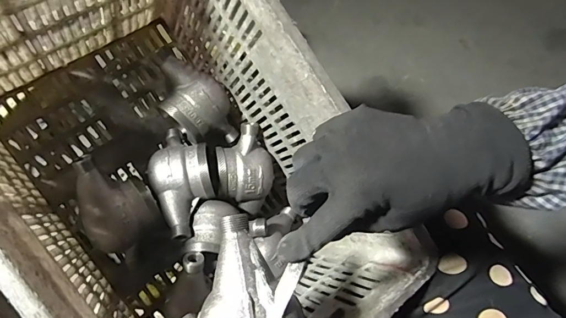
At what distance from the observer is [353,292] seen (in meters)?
0.439

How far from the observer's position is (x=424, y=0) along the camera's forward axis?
1.143 meters

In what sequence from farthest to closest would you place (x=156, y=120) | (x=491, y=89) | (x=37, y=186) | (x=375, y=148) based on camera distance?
1. (x=491, y=89)
2. (x=156, y=120)
3. (x=37, y=186)
4. (x=375, y=148)

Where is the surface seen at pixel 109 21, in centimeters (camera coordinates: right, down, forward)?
(-22.7, -18.0, 51.0)

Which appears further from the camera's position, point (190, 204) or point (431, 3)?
point (431, 3)

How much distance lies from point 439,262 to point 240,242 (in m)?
0.233

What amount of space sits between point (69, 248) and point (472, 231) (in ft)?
1.520

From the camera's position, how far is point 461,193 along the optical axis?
0.816 ft

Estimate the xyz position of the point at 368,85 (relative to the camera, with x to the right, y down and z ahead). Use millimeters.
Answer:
(226, -197, 1036)

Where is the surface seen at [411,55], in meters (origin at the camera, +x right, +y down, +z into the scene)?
(0.356, -0.287, 1.079)

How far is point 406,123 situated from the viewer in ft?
0.877

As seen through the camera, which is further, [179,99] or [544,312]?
[179,99]

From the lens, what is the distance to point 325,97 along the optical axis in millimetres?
400

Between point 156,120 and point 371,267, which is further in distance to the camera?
point 156,120

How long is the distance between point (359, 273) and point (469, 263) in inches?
4.87

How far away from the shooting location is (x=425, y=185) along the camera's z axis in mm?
244

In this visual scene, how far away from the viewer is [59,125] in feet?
2.399

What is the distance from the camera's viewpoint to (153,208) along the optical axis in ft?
1.632

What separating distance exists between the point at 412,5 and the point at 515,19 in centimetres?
29.1

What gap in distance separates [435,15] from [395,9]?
0.116 metres

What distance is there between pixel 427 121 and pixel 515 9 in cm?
45.5

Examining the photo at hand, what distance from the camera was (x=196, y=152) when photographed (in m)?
0.516

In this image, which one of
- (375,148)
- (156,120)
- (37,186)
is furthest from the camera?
(156,120)
